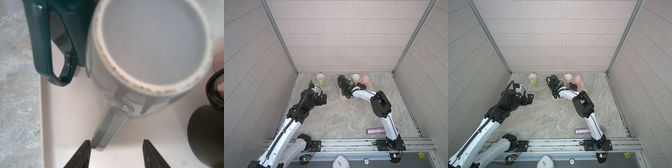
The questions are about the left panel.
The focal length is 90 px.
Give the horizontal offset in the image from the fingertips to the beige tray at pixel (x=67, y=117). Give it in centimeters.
7.1 cm to the left.

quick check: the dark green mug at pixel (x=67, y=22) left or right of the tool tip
Left.

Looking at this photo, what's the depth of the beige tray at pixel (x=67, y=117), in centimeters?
About 13.5 cm.

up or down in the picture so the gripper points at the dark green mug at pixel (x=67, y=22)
Up.

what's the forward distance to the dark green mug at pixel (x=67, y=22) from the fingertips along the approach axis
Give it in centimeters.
About 2.3 cm.

